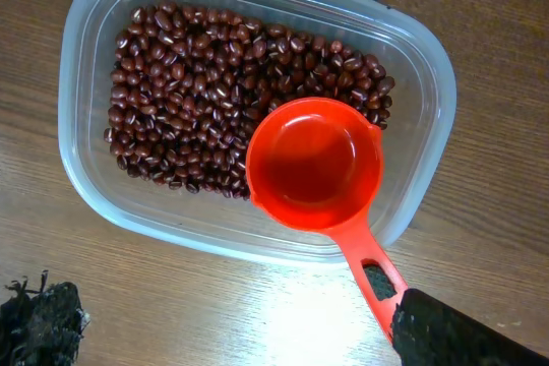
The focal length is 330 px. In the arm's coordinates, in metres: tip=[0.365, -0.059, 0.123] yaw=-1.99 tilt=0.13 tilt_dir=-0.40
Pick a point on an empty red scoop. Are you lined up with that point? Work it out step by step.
Empty red scoop: pixel (315, 167)
Going straight down, the gripper lands at: (243, 193)
Error right in the image ~ 0.034 m
Error up in the image ~ 0.022 m
Image right, in the arm's axes = (cos(yaw), sin(yaw)) = (cos(-1.99), sin(-1.99)) = (-0.407, -0.913)
Image up, in the arm's axes = (-sin(yaw), cos(yaw)) = (0.913, -0.407)
Move = error right * image right + error up * image up = 0.034 * (-0.407, -0.913) + 0.022 * (0.913, -0.407) = (0.006, -0.040) m
New position = tip + move = (0.365, -0.059) + (0.006, -0.040) = (0.371, -0.099) m
Distance to move = sqrt(0.006**2 + (-0.040)**2) = 0.040 m
Lined up (within 0.02 m)? 0.040 >= 0.02, so no
